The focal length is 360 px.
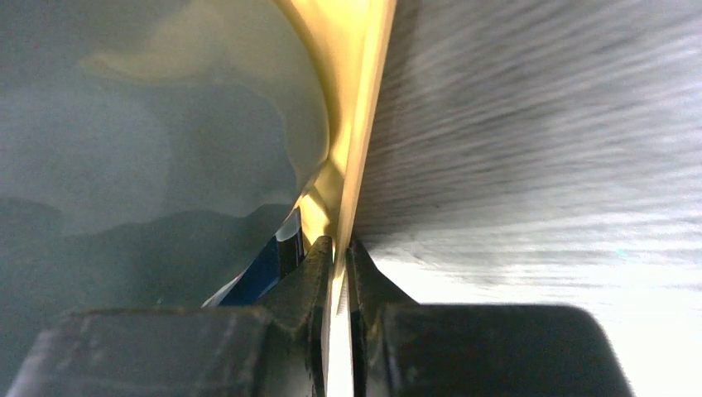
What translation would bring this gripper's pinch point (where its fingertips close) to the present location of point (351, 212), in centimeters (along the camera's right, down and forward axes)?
(0.5, -1.5, -2.5)

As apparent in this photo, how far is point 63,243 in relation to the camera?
0.253ft

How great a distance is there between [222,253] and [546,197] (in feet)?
0.291

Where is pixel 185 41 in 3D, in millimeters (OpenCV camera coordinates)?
(-39, -39, 85)

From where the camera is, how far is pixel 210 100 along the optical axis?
0.091 meters

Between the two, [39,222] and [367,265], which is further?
[367,265]

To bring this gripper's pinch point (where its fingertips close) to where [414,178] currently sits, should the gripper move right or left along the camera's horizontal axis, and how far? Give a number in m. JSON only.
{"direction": "right", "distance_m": 0.023}

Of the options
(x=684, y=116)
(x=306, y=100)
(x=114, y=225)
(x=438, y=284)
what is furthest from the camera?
(x=438, y=284)

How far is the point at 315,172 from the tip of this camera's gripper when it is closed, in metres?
0.043

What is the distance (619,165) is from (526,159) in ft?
0.059

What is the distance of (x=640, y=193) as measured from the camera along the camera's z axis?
75 mm

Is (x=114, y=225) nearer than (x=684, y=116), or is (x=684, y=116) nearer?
(x=684, y=116)

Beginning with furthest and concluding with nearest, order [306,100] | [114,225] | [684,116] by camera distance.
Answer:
1. [306,100]
2. [114,225]
3. [684,116]

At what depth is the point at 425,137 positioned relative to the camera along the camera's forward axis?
9.5 centimetres

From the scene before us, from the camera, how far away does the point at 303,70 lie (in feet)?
0.337

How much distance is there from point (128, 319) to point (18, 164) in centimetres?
6.3

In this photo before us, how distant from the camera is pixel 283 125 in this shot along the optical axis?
10.4cm

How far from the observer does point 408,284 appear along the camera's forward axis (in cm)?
14.8

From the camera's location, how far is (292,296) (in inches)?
3.33

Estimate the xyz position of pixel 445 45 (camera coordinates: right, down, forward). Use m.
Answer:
(0.021, -0.033, 0.076)

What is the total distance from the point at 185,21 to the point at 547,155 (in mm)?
90

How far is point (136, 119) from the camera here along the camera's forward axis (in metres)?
0.081

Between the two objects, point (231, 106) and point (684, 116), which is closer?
point (684, 116)

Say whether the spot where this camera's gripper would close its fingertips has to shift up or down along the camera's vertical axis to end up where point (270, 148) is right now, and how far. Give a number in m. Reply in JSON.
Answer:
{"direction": "up", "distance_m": 0.034}

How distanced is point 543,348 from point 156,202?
86mm

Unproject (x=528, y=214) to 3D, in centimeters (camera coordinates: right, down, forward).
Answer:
(4.8, 0.3, 9.4)
